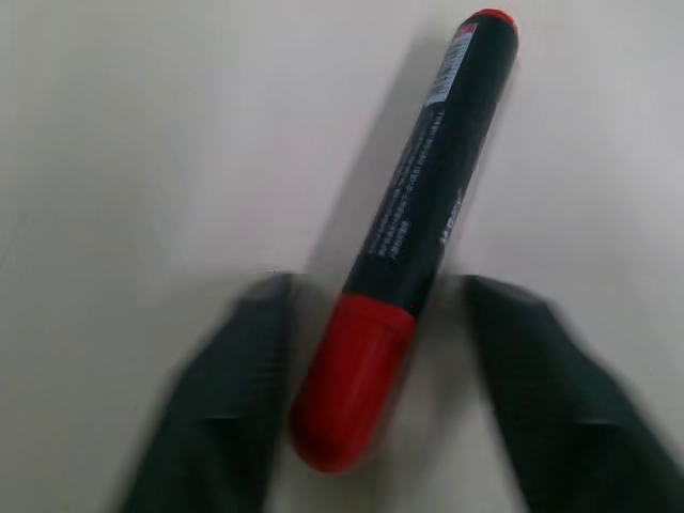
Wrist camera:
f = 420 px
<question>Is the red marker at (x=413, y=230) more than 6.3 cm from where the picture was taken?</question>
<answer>Yes.</answer>
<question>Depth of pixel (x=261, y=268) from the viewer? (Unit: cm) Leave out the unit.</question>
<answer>10.4</answer>
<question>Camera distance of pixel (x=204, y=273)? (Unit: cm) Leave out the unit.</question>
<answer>10.2</answer>
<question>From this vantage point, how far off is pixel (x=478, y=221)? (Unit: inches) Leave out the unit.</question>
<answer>4.3</answer>
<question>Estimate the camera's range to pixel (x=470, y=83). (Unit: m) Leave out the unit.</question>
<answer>0.103</answer>
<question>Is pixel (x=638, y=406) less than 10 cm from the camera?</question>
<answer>Yes.</answer>
